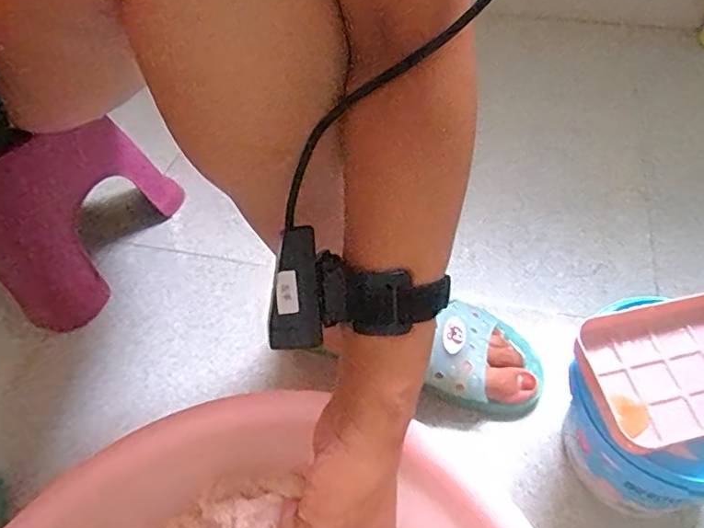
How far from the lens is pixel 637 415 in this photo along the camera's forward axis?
33.7 cm

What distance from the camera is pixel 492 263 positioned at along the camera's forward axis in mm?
574

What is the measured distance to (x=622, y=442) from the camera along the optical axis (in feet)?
1.060

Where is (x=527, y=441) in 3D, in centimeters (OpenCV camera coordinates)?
(15.1, 15.0, 46.4)

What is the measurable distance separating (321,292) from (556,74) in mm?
723

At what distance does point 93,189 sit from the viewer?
0.594 m

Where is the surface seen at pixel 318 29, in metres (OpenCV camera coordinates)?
(-0.017, -0.119, 0.271)

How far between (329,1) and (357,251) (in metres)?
0.136

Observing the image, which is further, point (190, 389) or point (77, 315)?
point (77, 315)

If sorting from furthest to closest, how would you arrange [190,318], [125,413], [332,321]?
[190,318], [125,413], [332,321]

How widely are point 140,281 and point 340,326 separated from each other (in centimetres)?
37.2

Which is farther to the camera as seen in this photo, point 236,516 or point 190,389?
point 190,389

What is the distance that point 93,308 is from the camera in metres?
0.593

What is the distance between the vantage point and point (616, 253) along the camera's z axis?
0.566m

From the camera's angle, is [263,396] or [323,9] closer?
[323,9]

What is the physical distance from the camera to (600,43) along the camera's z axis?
0.859 metres

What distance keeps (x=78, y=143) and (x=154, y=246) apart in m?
0.133

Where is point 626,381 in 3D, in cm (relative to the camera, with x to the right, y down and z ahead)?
(18.2, 7.7, 35.1)

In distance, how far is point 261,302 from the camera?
0.578m

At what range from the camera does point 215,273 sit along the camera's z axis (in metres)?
0.610

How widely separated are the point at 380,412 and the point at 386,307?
0.192ft

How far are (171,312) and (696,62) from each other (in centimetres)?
83.6

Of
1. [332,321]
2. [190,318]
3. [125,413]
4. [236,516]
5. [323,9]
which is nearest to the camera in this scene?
[323,9]
